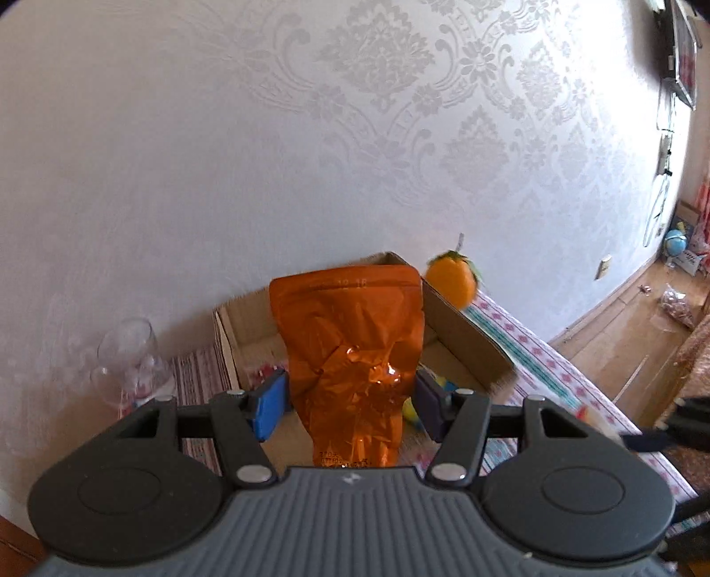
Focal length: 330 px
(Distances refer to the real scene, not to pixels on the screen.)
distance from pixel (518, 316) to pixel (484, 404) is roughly 80.3cm
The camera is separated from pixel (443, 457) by 6.3cm.
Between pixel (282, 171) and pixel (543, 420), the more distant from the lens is pixel (282, 171).
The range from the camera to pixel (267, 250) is 39.8cm.
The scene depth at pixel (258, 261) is 39.9cm.
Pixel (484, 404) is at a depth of 8.8cm.
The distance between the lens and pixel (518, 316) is 78.4cm.
